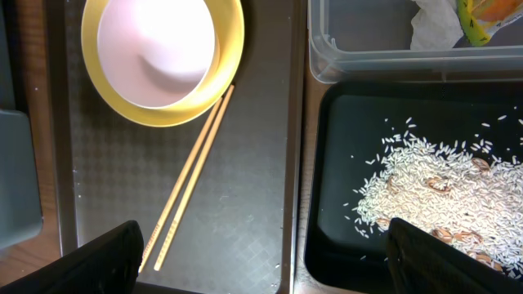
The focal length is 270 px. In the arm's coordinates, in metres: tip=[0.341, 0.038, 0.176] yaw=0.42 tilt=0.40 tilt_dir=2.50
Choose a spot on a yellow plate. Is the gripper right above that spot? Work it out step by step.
Yellow plate: pixel (184, 111)
Spot straight below the gripper: (295, 165)
Offset right in the picture ≈ -0.120 m
Offset up in the picture ≈ 0.056 m
Picture right, in the arm's axes = (cos(yaw), sin(yaw)) = (cos(0.42), sin(0.42)) = (0.913, 0.408)
Picture up, in the arm's axes = (-sin(yaw), cos(yaw)) = (-0.408, 0.913)
Move = offset right × picture right + offset up × picture up = -0.120 × (0.913, 0.408) + 0.056 × (-0.408, 0.913) = (-0.132, 0.002) m
Target = tip + move = (0.341, 0.038) + (-0.132, 0.002) = (0.209, 0.040) m
Distance to move = √((-0.132)² + 0.002²) = 0.132 m
Lined up (within 0.02 m)? 0.132 ≥ 0.02, so no
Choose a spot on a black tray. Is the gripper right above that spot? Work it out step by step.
Black tray: pixel (449, 109)
Spot straight below the gripper: (295, 165)
Offset right in the picture ≈ 0.140 m
Offset up in the picture ≈ 0.058 m
Picture right, in the arm's axes = (cos(yaw), sin(yaw)) = (cos(0.42), sin(0.42)) = (0.913, 0.408)
Picture up, in the arm's axes = (-sin(yaw), cos(yaw)) = (-0.408, 0.913)
Move = offset right × picture right + offset up × picture up = 0.140 × (0.913, 0.408) + 0.058 × (-0.408, 0.913) = (0.104, 0.110) m
Target = tip + move = (0.341, 0.038) + (0.104, 0.110) = (0.445, 0.148) m
Distance to move = √(0.104² + 0.110²) = 0.151 m
Lined up (within 0.02 m)? 0.151 ≥ 0.02, so no
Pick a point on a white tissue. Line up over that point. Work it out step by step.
White tissue: pixel (438, 32)
Spot straight below the gripper: (295, 165)
Offset right in the picture ≈ 0.114 m
Offset up in the picture ≈ 0.117 m
Picture right, in the arm's axes = (cos(yaw), sin(yaw)) = (cos(0.42), sin(0.42)) = (0.913, 0.408)
Picture up, in the arm's axes = (-sin(yaw), cos(yaw)) = (-0.408, 0.913)
Move = offset right × picture right + offset up × picture up = 0.114 × (0.913, 0.408) + 0.117 × (-0.408, 0.913) = (0.056, 0.153) m
Target = tip + move = (0.341, 0.038) + (0.056, 0.153) = (0.397, 0.191) m
Distance to move = √(0.056² + 0.153²) = 0.163 m
Lined up before moving (within 0.02 m)? 0.163 ≥ 0.02, so no
